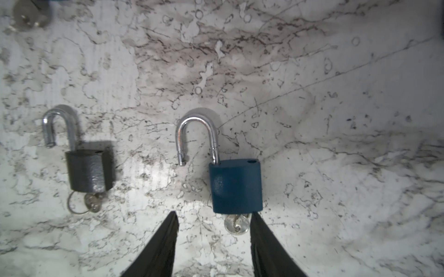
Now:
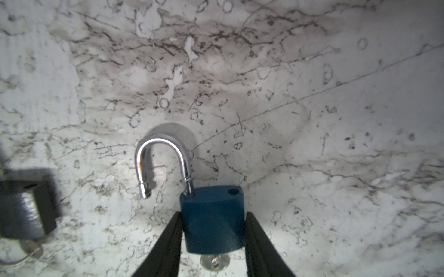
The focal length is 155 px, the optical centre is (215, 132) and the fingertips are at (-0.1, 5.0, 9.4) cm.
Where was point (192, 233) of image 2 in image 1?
[217, 194]
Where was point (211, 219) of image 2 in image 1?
[233, 181]
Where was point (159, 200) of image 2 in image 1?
[190, 170]
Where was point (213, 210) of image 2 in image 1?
[235, 175]
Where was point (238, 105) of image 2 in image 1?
[255, 91]
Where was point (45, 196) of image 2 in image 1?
[108, 161]
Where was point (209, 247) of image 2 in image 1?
[232, 207]
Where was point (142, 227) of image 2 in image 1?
[175, 192]
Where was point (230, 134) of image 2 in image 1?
[248, 115]
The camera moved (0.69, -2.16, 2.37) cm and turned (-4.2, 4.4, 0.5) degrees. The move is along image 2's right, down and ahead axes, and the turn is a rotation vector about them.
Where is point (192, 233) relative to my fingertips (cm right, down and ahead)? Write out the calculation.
Same point in image 1: (217, 194)
Lens distortion: small
With the camera's turn undone = (217, 194) rotated by (4.2, -4.4, -0.5) degrees = (206, 181)
Disparity in y = 181 - 233 = -52 px
Pixels from centre = 181 - 132 = 49 px
Depth = (focal length * move down - pixels from centre * move ahead) / disparity = (155 * (-2.16) - 49 * 2.37) / (-52) = (-334.8 - 116.13) / (-52) = -450.93 / (-52) = 8.7 cm
Right of the camera ≈ -1.3 cm
Down from the camera ≈ 5.3 cm
Offset = (right, down, depth) - fingertips = (-1.3, 5.3, 8.7) - (-0.1, 5.0, 9.4) = (-1.2, 0.3, -0.7) cm
Would closing now pinch that exact spot? yes
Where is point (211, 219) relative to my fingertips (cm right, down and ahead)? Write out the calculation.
Same point in image 1: (233, 181)
Lens distortion: small
With the camera's turn undone = (233, 181) rotated by (4.2, -4.4, -0.5) degrees = (221, 168)
Disparity in y = 168 - 219 = -51 px
Pixels from centre = 168 - 132 = 36 px
Depth = (focal length * move down - pixels from centre * move ahead) / disparity = (155 * (-2.16) - 36 * 2.37) / (-51) = (-334.8 - 85.32) / (-51) = -420.12 / (-51) = 8.2 cm
Right of the camera ≈ -0.2 cm
Down from the camera ≈ 4.3 cm
Offset = (right, down, depth) - fingertips = (-0.2, 4.3, 8.2) - (-0.1, 5.0, 9.4) = (-0.1, -0.7, -1.2) cm
Would closing now pinch that exact spot? maybe
